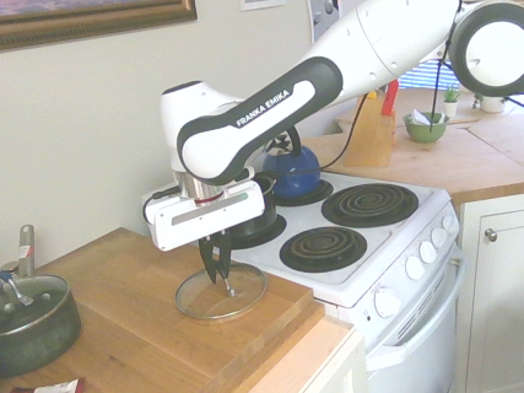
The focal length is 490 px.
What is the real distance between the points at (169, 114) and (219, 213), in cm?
18.9
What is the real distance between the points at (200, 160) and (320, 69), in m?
0.202
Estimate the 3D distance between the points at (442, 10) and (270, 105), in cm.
23.9
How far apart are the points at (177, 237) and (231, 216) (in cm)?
9.9
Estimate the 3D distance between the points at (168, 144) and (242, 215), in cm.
18.3
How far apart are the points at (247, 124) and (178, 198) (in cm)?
23.8
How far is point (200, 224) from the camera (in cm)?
82.2
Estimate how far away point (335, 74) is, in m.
0.612
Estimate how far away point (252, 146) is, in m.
0.648
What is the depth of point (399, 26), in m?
0.591
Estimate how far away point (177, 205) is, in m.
0.791
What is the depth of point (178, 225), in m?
0.800
